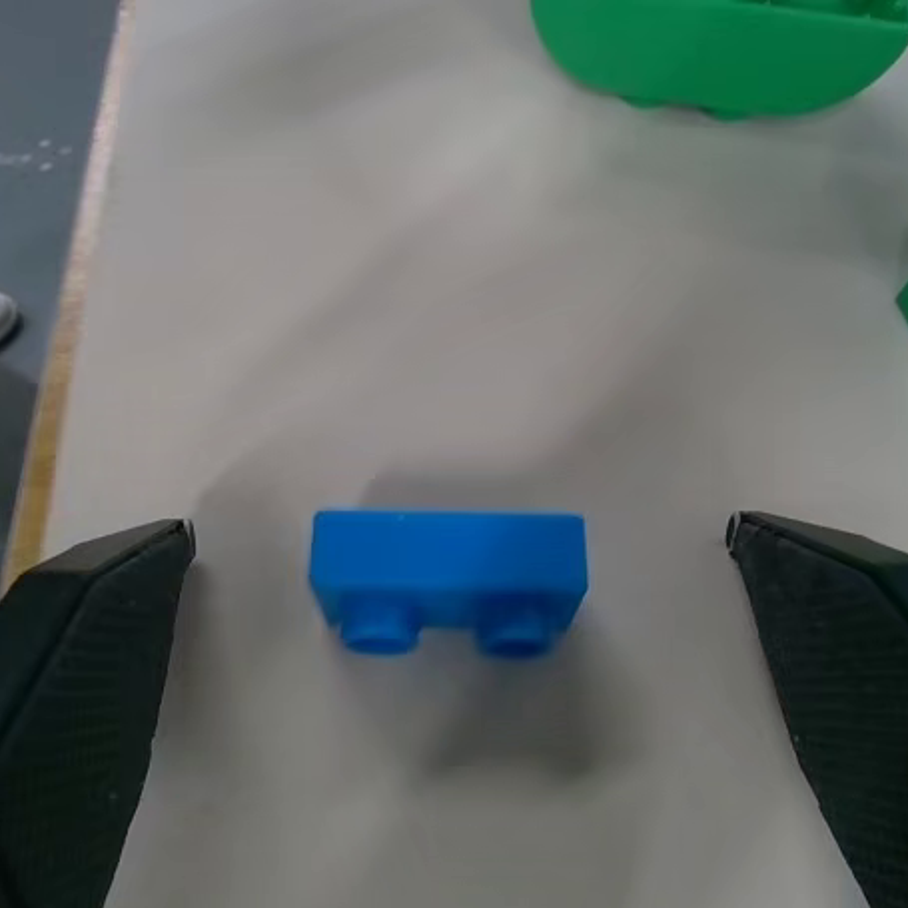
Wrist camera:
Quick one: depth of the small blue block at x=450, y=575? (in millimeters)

Maybe 86 millimeters.

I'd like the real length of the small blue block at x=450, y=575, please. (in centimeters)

Around 3.0 centimeters long.

